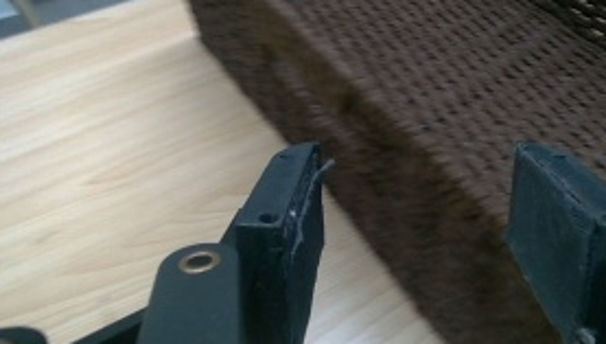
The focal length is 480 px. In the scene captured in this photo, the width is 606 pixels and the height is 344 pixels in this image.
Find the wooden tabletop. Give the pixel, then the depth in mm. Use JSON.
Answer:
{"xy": [68, 163], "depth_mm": 321}

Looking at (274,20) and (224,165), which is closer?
(274,20)

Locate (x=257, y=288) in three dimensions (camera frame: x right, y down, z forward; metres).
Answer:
(-0.007, 0.018, 0.075)

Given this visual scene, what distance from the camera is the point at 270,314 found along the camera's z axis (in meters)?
0.076

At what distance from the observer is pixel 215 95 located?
0.349 metres

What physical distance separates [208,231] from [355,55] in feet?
0.535

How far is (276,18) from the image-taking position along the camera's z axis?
0.209m

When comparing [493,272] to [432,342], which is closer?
[493,272]

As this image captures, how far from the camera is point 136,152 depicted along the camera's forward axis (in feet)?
1.055

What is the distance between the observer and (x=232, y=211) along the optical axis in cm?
28.8

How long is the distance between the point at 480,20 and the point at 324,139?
0.198m

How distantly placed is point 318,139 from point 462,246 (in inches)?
4.26

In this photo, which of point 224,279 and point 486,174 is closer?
point 224,279

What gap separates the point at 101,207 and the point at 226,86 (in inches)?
4.62

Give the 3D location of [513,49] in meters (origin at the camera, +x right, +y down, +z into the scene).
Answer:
(0.155, -0.091, 0.331)

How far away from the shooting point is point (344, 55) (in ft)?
1.141

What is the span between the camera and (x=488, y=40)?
1.115ft

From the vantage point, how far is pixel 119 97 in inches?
13.96
